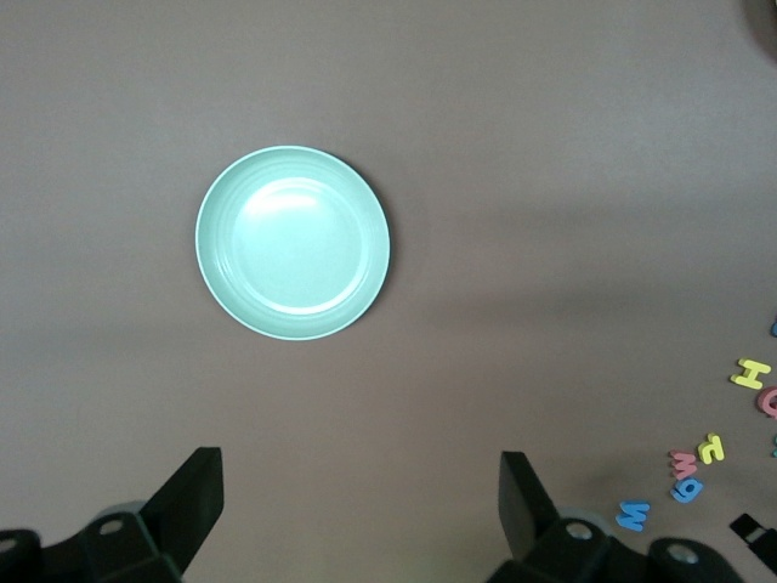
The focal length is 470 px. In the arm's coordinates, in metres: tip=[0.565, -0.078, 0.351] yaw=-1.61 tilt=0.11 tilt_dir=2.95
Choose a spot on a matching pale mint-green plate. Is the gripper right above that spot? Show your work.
Matching pale mint-green plate: pixel (293, 230)
Where the gripper would land: (388, 288)
Error right in the picture: about -0.099 m
Error up in the picture: about 0.065 m
Picture right, in the arm's axes = (cos(yaw), sin(yaw)) = (cos(-1.61), sin(-1.61)) = (-0.039, -0.999)
Picture up, in the arm's axes = (-sin(yaw), cos(yaw)) = (0.999, -0.039)
Move = error right * picture right + error up * picture up = -0.099 * (-0.039, -0.999) + 0.065 * (0.999, -0.039) = (0.069, 0.096) m
Goal = tip + move = (0.565, -0.078) + (0.069, 0.096) = (0.634, 0.018) m
Distance to move = sqrt(0.069^2 + 0.096^2) = 0.118 m
Lined up (within 0.02 m)? 0.118 >= 0.02, so no
